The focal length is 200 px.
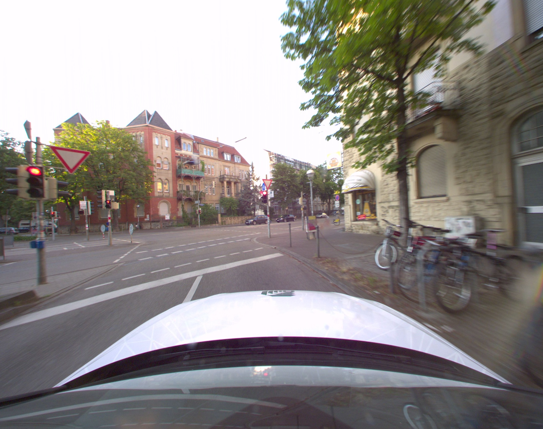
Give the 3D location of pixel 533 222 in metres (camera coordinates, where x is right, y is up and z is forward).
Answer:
(7.29, -0.25, 5.73)

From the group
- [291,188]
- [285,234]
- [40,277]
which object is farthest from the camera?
[291,188]

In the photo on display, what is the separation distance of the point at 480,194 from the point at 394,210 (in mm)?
3233

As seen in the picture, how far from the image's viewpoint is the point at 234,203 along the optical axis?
129ft

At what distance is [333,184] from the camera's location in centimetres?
5565

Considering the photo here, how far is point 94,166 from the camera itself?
30.4 meters

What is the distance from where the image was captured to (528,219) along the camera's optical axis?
5.74 m

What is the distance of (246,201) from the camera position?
4163 centimetres

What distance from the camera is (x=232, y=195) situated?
145ft

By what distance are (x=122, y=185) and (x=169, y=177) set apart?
8.85 m

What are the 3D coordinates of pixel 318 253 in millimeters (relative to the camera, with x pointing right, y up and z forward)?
(1378, -1274, 6463)

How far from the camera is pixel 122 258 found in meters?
8.54

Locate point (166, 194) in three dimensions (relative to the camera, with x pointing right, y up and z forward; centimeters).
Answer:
(-1880, 313, 3512)

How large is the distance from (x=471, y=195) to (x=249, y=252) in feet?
26.3

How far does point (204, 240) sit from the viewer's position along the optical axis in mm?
13818

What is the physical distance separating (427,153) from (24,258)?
18222 millimetres

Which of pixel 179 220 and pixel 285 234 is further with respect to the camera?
pixel 179 220

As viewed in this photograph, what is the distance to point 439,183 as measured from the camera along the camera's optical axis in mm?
7757

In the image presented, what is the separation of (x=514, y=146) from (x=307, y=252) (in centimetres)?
668

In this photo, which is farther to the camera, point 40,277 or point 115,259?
point 115,259

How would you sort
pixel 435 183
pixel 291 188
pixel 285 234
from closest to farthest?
pixel 435 183 < pixel 285 234 < pixel 291 188

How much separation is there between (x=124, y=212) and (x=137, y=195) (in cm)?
880

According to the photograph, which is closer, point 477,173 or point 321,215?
point 477,173
